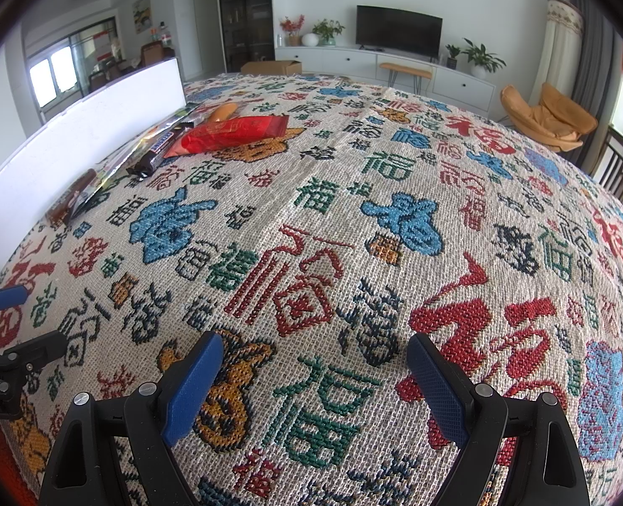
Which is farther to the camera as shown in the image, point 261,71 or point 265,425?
point 261,71

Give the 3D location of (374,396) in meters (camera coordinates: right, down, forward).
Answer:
(0.027, 0.062, 0.098)

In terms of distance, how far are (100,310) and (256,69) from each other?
114.67 inches

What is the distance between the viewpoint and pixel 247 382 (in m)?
0.103

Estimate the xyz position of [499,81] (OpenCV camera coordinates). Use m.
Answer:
(1.786, -1.679, 1.578)

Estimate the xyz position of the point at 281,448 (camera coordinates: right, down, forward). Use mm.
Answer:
(-12, 78, 83)

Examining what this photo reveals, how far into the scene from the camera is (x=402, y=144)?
0.795ft

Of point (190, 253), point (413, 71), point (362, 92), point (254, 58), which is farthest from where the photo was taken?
point (254, 58)

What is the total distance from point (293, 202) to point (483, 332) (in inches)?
5.78

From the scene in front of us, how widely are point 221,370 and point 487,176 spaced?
0.281 metres

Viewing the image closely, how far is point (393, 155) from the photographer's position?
0.228 metres

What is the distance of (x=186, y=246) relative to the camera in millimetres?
156

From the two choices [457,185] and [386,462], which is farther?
[457,185]

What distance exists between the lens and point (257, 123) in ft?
0.713

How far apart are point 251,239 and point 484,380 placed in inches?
6.09

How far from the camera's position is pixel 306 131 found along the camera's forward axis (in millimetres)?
263

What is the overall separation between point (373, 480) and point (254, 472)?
49 millimetres

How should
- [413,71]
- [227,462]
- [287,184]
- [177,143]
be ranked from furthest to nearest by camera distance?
[413,71] > [177,143] > [287,184] > [227,462]

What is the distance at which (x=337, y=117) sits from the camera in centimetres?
29.0

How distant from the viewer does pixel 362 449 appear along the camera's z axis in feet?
0.270

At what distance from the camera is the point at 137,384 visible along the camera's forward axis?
0.317 ft

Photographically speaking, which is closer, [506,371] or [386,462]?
[386,462]

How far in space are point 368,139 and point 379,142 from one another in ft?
0.041
